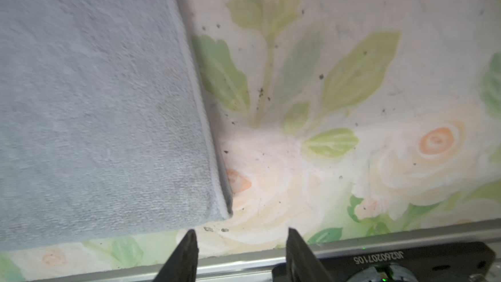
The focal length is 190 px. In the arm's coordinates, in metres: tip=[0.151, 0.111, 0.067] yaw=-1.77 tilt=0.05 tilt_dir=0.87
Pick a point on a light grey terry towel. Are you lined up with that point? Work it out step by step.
Light grey terry towel: at (95, 156)
Spot straight below the gripper: (243, 166)
Gap right in the image ≈ -0.108 m
Gap up in the image ≈ 0.009 m
Image right, in the arm's axes = (cos(yaw), sin(yaw)) = (cos(-1.77), sin(-1.77)) = (-0.198, -0.980)
Image up, in the arm's axes = (-sin(yaw), cos(yaw)) = (0.980, -0.198)
Move = gap right × image right + gap up × image up = -0.108 × (-0.198, -0.980) + 0.009 × (0.980, -0.198) = (0.030, 0.104) m
Goal = tip + move = (0.151, 0.111) + (0.030, 0.104) = (0.181, 0.215) m
Length of the move = √(0.030² + 0.104²) = 0.108 m
Lined up (within 0.02 m)? 0.108 ≥ 0.02, so no
